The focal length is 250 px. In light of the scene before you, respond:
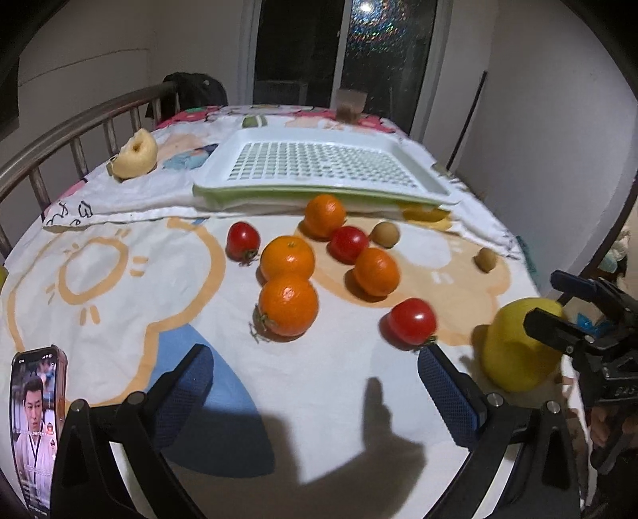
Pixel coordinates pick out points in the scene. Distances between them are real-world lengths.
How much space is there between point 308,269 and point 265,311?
0.168ft

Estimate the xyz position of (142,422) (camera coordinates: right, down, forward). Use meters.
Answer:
(-0.052, 0.045, 0.050)

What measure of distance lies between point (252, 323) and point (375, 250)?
0.10 m

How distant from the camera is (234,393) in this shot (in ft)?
0.42

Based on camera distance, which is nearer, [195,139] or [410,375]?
[410,375]

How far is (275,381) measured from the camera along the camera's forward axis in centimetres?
13.6

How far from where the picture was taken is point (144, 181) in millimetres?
268

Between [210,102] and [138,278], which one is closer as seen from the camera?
[138,278]

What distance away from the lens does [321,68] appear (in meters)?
1.52

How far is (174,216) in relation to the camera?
0.764 feet

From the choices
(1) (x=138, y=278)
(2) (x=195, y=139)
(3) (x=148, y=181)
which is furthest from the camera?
(2) (x=195, y=139)

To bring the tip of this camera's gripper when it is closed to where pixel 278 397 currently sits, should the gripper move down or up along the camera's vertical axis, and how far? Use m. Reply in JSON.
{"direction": "down", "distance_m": 0.036}

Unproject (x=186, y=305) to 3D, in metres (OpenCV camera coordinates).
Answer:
(-0.096, 0.022, 0.164)

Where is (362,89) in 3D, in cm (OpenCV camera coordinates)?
(39.9, -156.6, 160.7)

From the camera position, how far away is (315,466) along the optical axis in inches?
4.04

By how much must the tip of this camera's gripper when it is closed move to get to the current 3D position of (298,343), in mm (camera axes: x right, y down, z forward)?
(-11, 10, 26)

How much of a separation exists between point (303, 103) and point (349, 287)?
2.21 m

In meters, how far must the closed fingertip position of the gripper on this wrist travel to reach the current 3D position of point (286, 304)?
0.03

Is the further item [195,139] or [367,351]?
[195,139]

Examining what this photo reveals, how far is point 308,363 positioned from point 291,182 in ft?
0.54

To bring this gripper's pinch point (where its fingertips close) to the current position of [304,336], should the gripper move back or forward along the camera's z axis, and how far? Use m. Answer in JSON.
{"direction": "forward", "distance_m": 0.031}

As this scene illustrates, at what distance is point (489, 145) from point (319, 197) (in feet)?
6.75

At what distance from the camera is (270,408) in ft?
0.41

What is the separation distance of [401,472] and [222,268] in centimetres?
19.7

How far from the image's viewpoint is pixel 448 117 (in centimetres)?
156.5

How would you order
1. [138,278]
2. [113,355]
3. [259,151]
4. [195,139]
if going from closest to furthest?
1. [113,355]
2. [138,278]
3. [259,151]
4. [195,139]

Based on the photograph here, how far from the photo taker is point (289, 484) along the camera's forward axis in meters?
0.09
